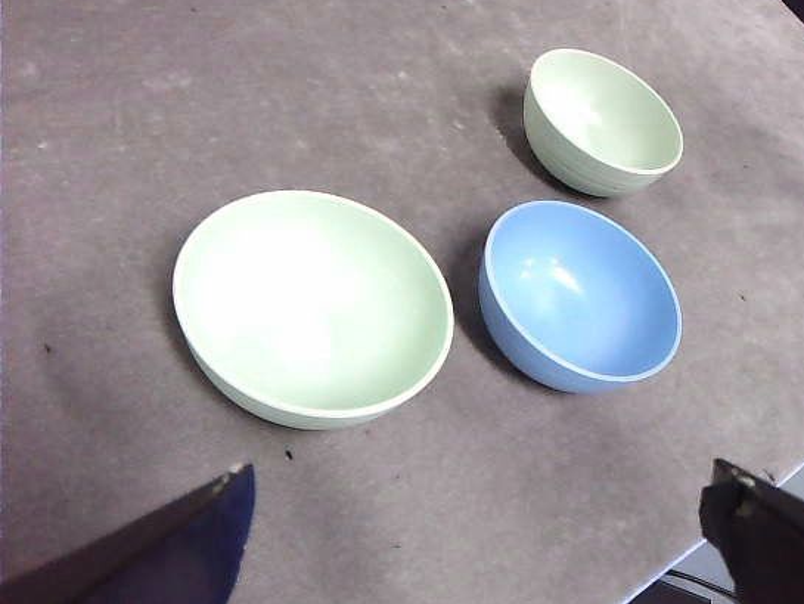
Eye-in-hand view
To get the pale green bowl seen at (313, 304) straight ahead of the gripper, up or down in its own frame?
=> You'd move down.
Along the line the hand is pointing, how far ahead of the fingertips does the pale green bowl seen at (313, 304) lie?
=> The pale green bowl seen at (313, 304): 25.3 centimeters.
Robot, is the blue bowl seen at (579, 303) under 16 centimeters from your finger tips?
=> No.
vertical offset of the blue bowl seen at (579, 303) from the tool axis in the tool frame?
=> It's 6.1 centimeters down in the gripper's frame.
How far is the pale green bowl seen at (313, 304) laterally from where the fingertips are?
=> Best guess: 9.7 centimeters to the left.
